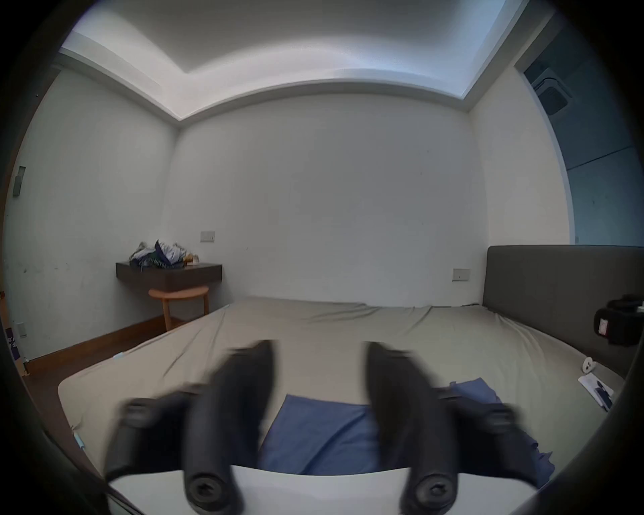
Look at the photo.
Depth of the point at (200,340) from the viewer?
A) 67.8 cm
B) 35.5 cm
A
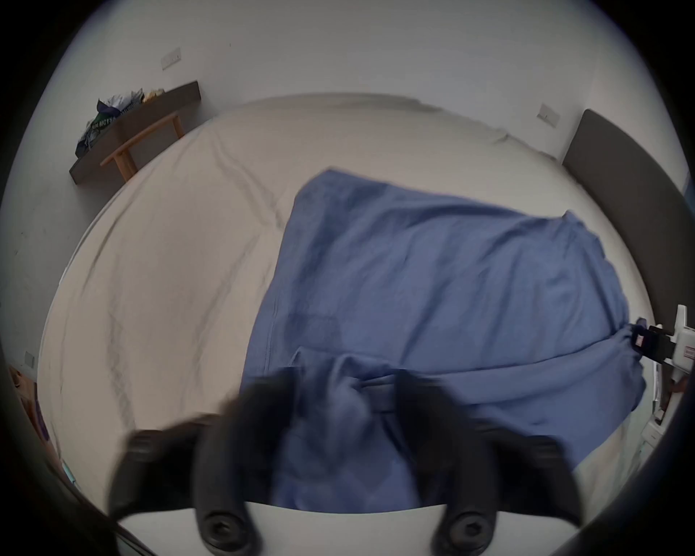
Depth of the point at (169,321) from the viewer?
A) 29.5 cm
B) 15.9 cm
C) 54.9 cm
B
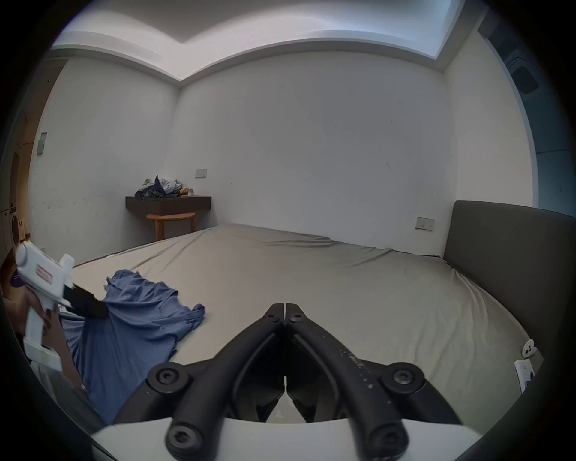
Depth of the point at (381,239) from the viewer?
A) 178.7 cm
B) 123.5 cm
B
